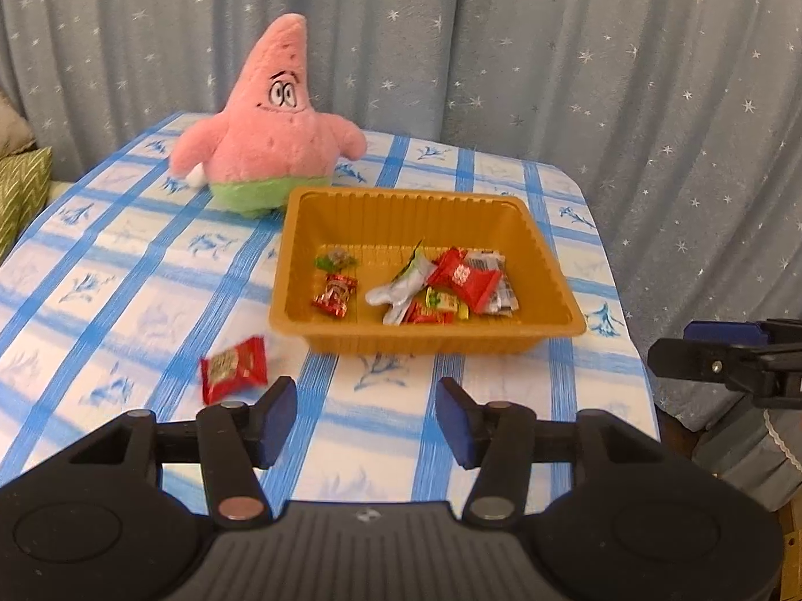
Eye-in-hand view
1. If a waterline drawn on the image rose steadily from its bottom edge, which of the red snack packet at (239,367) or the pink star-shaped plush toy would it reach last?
the pink star-shaped plush toy
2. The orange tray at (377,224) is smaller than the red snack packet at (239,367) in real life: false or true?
false
